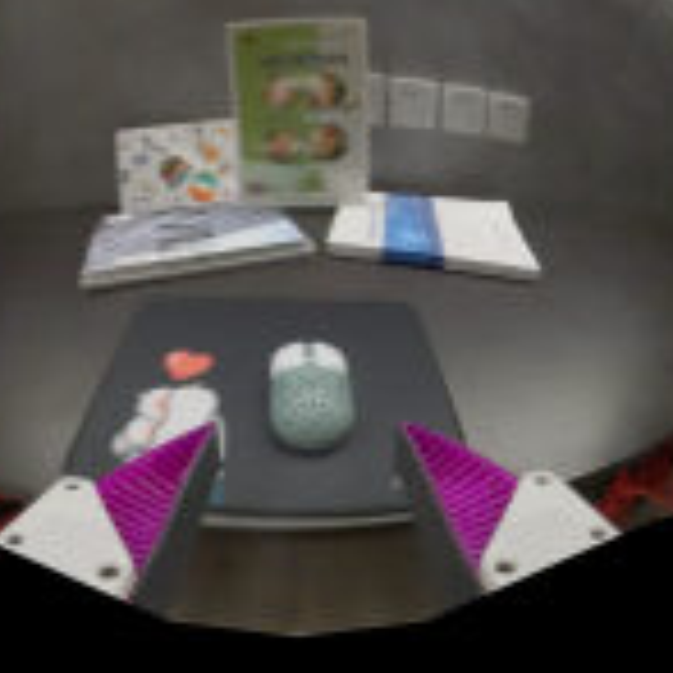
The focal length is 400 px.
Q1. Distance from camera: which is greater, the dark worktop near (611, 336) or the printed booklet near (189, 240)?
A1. The printed booklet is further.

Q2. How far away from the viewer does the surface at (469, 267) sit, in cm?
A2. I'd estimate 48.7 cm.

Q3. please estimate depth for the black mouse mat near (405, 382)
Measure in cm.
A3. Looks like 32.6 cm.

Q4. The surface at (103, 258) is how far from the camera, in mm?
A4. It's 432 mm away.

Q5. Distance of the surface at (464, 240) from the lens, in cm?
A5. The depth is 52.1 cm.

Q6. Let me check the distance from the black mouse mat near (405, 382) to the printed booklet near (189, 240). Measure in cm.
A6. Roughly 33.2 cm in a straight line.

